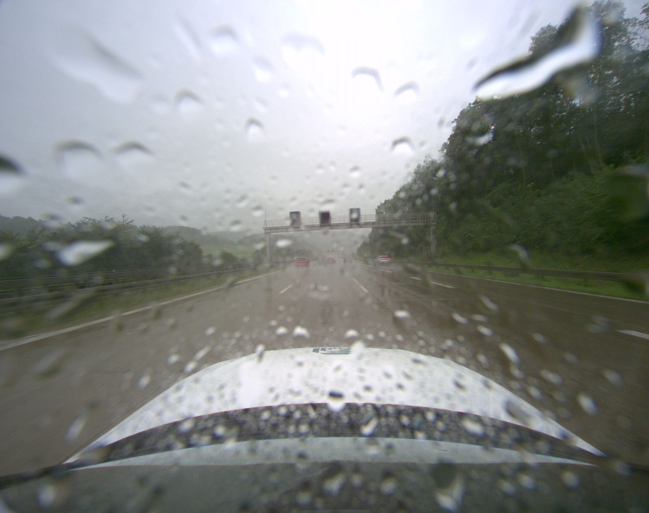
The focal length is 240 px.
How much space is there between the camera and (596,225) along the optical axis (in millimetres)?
13254

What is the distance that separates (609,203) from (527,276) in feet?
15.3

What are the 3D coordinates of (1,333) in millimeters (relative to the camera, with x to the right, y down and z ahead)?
(-6939, 1640, 5148)

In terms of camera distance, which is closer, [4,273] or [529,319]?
[529,319]

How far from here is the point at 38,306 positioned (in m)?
6.08

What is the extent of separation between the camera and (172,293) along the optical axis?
1072 centimetres

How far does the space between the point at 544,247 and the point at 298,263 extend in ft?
83.7

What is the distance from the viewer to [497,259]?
21.2m

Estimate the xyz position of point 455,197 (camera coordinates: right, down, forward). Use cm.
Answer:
(1845, -835, 3546)

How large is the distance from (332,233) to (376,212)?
6.65 m

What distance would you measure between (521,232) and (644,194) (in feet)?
30.2

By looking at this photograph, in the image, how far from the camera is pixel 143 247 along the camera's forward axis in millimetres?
41532

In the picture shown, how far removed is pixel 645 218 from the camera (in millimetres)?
11170

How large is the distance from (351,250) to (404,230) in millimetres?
16646

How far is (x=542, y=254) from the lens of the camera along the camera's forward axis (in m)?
17.4

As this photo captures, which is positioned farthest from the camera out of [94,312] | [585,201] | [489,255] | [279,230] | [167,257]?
[167,257]

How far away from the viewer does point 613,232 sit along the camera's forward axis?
11.4 m

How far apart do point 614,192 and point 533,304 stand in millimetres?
8566

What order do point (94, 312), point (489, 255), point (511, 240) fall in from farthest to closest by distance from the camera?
point (489, 255) → point (511, 240) → point (94, 312)

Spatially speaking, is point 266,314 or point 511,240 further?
point 511,240

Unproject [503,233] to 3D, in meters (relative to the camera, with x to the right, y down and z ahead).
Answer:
(15.10, -1.88, 21.03)

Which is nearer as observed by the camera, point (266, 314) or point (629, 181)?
point (266, 314)

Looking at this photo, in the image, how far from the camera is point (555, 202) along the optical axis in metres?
16.4
